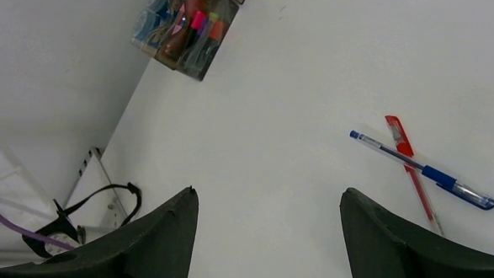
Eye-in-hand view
Report fingertip-to-red pen at [401, 139] range. Tell me briefly.
Answer:
Around 0.234 meters to the red pen at [401, 139].
Let me know the depth of the blue pen at [446, 181]. Tell me briefly.
Answer:
It's 0.297 meters away.
L/R offset to the blue pen at [446, 181] from the tips? Tell me briefly.
Answer:
Approximately 0.158 meters right.
